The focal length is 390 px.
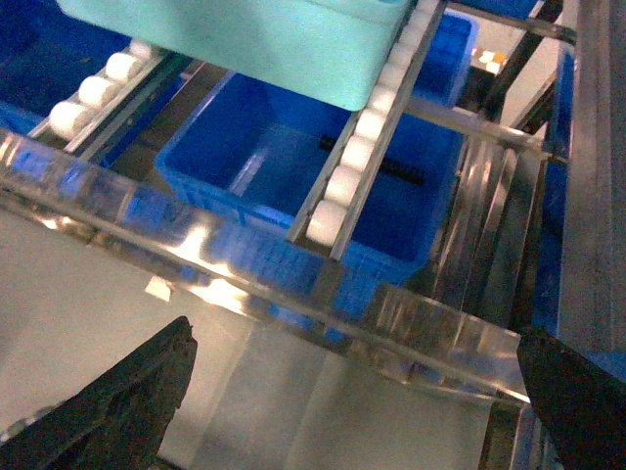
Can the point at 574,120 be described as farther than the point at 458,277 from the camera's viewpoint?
No

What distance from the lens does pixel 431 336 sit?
0.819ft

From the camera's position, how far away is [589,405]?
0.076 metres

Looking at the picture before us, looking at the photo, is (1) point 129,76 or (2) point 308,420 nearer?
(1) point 129,76

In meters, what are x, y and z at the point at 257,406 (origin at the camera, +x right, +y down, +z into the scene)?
(-0.131, 0.338, 0.801)

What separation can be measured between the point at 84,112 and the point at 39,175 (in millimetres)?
66

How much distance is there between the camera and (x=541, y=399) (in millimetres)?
90

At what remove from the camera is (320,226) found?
28.5 cm

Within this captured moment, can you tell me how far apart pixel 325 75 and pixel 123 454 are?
1.008ft

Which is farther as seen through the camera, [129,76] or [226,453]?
[226,453]

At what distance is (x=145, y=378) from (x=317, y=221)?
8.55 inches

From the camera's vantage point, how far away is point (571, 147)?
0.376 metres

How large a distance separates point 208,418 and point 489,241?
0.674m

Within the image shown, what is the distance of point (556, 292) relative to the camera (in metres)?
0.323

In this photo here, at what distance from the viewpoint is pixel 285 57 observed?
319mm

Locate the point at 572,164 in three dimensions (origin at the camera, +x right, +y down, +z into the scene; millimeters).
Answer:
(234, -73, 364)

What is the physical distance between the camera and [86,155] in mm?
312

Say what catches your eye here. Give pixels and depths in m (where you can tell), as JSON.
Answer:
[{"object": "royal-blue crate", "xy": [293, 165]}, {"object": "rollers", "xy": [346, 182], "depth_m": 0.304}, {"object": "bin", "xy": [254, 40], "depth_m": 0.314}]
